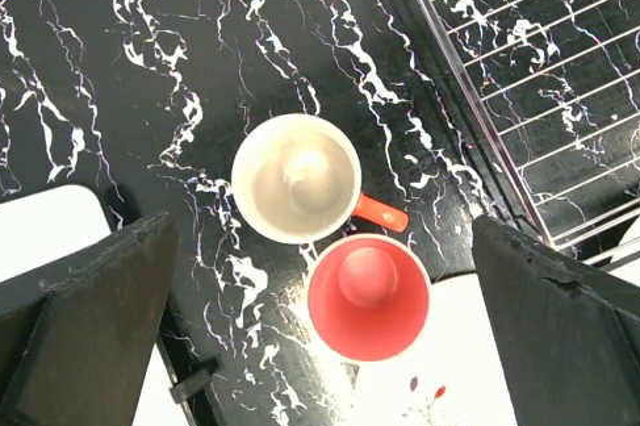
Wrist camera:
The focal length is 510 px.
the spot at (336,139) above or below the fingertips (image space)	above
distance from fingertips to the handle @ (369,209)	18.3 centimeters
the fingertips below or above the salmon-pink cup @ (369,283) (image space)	above
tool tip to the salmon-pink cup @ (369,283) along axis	10.5 centimeters
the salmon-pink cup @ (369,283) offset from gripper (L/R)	right by 3.2 centimeters
